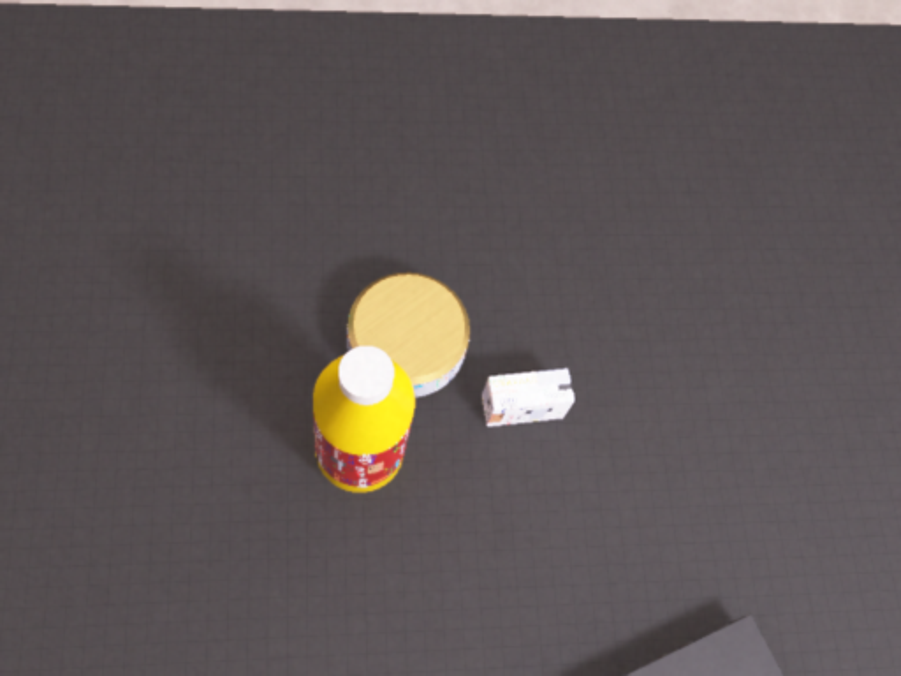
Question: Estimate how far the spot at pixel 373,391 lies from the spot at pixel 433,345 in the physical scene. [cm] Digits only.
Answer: 14.7

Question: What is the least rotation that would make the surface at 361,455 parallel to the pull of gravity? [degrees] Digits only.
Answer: 1

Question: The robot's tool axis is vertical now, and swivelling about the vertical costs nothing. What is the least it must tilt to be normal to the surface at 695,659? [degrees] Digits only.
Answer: 0

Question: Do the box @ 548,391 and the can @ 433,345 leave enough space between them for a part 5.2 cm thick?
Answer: Nope.

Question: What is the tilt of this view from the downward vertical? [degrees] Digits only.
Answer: 23

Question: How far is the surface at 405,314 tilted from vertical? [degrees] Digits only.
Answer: 90

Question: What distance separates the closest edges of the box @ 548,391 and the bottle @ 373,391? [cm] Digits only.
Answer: 6.1

